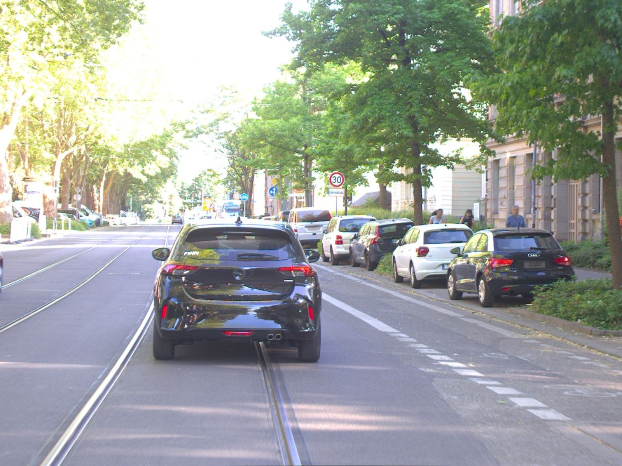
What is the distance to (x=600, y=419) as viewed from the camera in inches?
409

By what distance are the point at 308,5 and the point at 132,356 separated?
78.0 ft

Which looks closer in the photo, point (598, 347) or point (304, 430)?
point (304, 430)

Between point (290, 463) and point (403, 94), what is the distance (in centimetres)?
2634

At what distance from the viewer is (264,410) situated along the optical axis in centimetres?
1029

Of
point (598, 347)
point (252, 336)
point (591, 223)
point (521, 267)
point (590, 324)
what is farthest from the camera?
point (591, 223)

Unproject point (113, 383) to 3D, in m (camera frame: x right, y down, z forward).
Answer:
(-1.74, 1.33, 11.81)

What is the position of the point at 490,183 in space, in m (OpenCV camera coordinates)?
(8.22, -2.27, 60.84)

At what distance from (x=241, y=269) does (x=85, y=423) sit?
3380 millimetres

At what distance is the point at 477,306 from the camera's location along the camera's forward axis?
2411cm

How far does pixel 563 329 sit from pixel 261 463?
1179 cm

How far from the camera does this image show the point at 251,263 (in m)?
12.7

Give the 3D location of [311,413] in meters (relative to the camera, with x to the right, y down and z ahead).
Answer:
(0.01, 1.37, 10.18)

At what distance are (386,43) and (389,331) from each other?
689 inches

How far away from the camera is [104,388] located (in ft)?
37.5

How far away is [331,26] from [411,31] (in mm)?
2300

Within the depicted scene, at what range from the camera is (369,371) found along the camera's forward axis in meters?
13.0

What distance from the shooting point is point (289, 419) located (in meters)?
9.98

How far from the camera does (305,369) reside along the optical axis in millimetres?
13014

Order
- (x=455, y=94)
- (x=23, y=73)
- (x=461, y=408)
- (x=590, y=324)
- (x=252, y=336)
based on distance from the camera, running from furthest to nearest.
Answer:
1. (x=23, y=73)
2. (x=455, y=94)
3. (x=590, y=324)
4. (x=252, y=336)
5. (x=461, y=408)

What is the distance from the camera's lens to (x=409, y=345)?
1590cm

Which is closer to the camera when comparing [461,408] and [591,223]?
[461,408]

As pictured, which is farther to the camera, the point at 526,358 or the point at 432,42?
the point at 432,42
